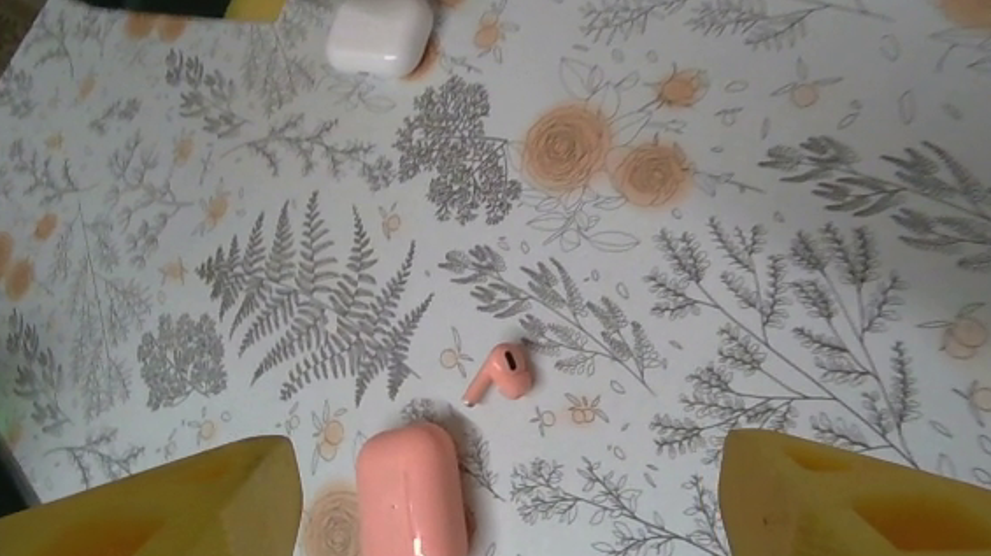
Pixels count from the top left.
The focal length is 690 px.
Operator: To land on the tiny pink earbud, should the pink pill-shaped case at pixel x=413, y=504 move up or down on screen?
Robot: up
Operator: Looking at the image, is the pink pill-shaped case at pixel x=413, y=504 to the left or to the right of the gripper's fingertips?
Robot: left
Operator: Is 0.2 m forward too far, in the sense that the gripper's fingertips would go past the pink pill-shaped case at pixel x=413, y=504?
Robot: yes
